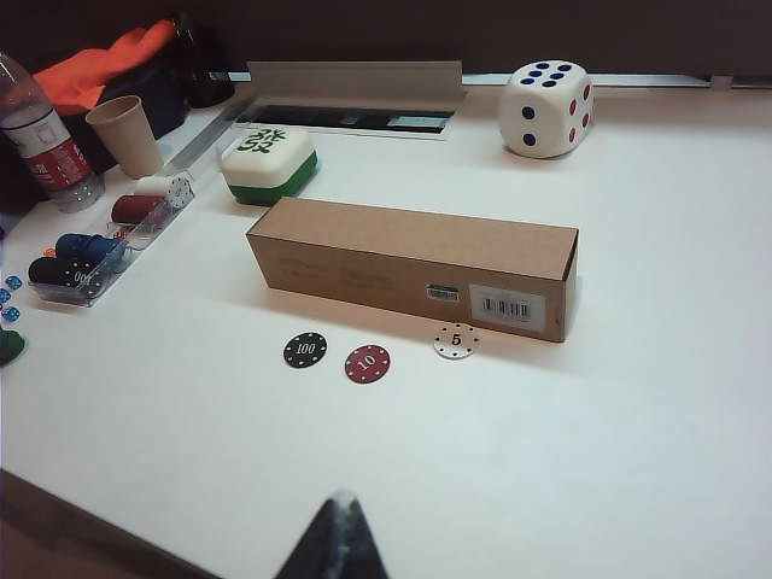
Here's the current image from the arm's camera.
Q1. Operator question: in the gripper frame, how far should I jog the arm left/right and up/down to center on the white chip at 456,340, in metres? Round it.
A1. Right by 0.06 m, down by 0.20 m

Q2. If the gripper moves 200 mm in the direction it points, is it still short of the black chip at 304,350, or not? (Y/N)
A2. Y

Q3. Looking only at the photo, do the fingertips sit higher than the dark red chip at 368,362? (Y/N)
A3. N

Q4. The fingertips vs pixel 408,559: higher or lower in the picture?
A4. Higher

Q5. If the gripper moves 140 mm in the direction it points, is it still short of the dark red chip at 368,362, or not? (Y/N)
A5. Y

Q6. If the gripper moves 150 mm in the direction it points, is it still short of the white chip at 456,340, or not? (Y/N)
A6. Y

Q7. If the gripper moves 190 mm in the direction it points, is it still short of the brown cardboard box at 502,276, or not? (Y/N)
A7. Y

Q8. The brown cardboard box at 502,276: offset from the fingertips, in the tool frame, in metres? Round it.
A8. Right by 0.09 m, down by 0.13 m, forward by 0.30 m

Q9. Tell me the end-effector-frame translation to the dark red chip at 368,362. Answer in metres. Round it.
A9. Left by 0.02 m, down by 0.21 m, forward by 0.30 m

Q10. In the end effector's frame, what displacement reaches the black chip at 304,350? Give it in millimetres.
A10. Left by 76 mm, down by 217 mm, forward by 319 mm

